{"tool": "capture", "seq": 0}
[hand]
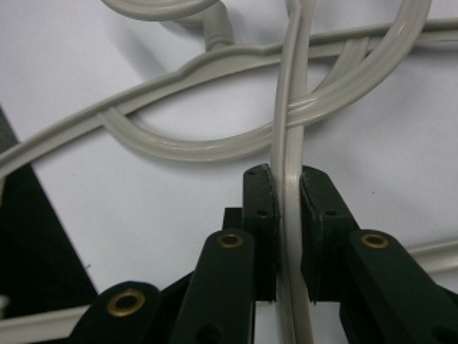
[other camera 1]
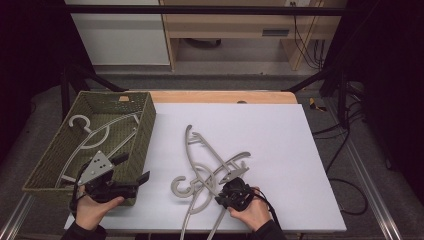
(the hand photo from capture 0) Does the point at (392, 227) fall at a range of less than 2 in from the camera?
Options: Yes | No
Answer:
No
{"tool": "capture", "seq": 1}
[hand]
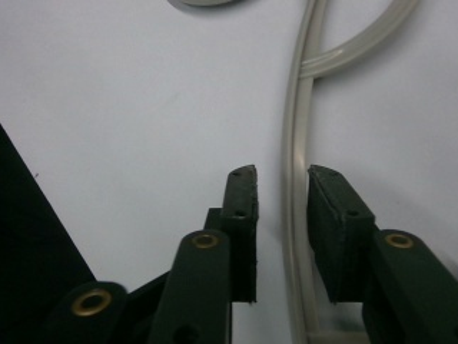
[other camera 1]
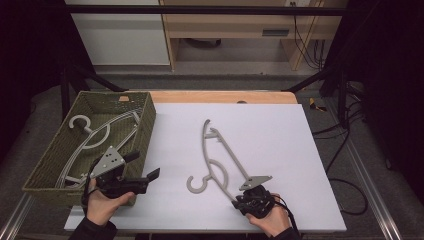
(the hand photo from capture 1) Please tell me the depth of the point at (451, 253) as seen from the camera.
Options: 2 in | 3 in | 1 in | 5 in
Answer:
3 in
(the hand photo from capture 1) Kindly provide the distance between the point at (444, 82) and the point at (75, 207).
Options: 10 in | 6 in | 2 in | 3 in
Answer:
6 in
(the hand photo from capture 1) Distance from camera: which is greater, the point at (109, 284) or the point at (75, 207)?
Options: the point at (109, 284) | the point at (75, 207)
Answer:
the point at (75, 207)
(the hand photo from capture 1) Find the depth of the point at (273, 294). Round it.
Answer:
4 in
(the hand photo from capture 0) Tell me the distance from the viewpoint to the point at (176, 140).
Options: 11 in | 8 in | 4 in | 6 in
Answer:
6 in
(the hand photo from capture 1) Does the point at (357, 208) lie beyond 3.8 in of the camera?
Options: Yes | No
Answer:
No
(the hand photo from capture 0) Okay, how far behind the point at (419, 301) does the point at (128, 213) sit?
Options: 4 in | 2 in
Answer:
4 in
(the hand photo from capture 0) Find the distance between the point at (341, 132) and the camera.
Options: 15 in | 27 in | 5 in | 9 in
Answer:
5 in
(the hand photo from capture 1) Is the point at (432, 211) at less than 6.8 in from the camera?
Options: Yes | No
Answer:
Yes
